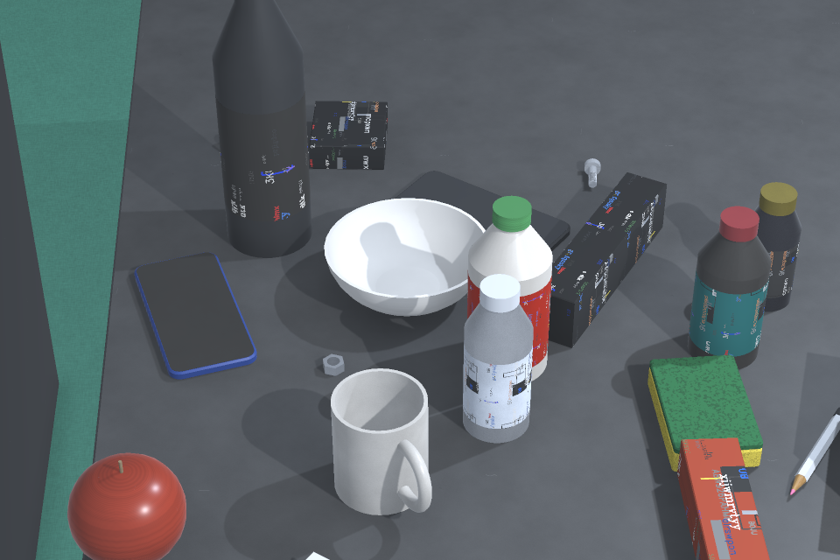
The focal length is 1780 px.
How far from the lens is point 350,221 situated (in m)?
1.54

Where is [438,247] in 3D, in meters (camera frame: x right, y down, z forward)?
(0.016, -0.029, 1.557)

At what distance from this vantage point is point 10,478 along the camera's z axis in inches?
88.70

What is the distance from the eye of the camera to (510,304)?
1.31m

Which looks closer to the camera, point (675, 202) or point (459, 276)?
point (459, 276)

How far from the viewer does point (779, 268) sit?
1.48m

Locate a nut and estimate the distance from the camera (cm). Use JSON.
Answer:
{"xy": [334, 361], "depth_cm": 145.3}

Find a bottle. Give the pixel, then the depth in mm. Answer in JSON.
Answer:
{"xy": [497, 363], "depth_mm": 1331}

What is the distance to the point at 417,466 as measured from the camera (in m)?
1.26

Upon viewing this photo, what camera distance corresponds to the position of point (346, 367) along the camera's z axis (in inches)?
57.17

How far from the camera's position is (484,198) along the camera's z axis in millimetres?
1626

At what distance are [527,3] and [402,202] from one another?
45.4 cm

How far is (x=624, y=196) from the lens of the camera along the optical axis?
1.56 metres

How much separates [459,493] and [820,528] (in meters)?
0.27

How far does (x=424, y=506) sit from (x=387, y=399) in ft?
0.33

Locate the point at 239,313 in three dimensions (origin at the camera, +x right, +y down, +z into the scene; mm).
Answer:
(-152, 28, 1495)

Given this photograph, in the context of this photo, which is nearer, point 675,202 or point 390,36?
point 675,202

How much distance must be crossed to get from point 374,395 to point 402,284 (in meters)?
0.21

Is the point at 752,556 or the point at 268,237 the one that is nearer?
the point at 752,556
